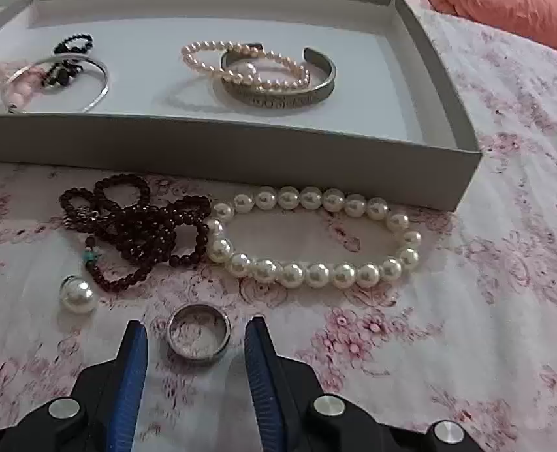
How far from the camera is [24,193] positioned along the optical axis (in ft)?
0.534

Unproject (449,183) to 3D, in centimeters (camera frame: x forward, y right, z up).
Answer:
(15.8, 7.2, 1.7)

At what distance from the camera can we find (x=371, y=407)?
118 millimetres

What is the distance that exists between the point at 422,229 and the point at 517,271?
0.050 metres

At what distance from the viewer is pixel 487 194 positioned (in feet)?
0.604

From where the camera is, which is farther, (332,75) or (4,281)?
(332,75)

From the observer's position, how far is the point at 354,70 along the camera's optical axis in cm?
24.3

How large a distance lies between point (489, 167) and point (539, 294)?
77 mm

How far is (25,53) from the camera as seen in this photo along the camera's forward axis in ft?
0.827

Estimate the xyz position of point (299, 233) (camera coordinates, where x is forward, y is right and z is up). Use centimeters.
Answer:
(16.0, 0.8, -0.3)

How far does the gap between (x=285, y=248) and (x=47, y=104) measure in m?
0.170

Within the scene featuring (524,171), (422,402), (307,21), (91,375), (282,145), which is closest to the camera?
(91,375)

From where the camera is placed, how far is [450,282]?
0.151m

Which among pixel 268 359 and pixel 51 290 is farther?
pixel 51 290

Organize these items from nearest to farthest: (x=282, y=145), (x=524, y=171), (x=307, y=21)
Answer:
(x=282, y=145), (x=524, y=171), (x=307, y=21)

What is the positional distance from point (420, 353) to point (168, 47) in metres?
0.240

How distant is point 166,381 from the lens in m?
0.118

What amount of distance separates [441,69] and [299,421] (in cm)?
19.2

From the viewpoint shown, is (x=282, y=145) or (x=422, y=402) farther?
(x=282, y=145)

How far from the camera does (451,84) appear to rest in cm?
18.2

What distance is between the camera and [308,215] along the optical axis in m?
0.166

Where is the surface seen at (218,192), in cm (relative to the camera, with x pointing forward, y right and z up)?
(17.0, -2.5, 1.4)

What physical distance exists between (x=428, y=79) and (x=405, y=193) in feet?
0.301
